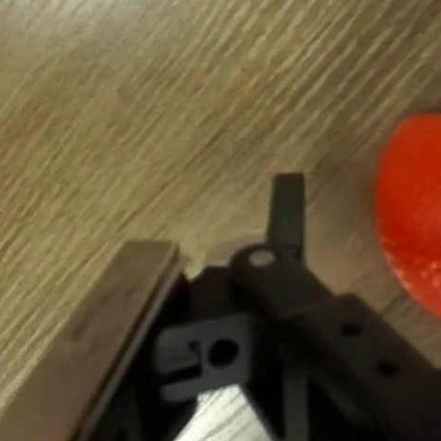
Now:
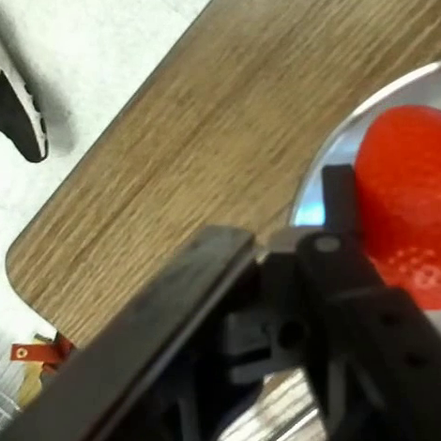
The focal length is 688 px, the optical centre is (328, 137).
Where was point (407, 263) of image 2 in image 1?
moved
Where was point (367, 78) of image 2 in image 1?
out of view
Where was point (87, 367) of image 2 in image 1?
on the gripper
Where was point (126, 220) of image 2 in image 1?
out of view
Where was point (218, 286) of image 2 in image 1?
on the gripper
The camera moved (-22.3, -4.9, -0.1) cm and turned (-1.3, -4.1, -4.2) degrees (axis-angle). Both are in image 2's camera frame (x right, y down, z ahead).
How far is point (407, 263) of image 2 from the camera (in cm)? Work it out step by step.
In image 1: it moved, so can't triangulate
Depth ≈ 14.8 cm
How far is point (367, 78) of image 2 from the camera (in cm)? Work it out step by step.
In image 1: out of view, so can't triangulate
Depth ≈ 20.4 cm
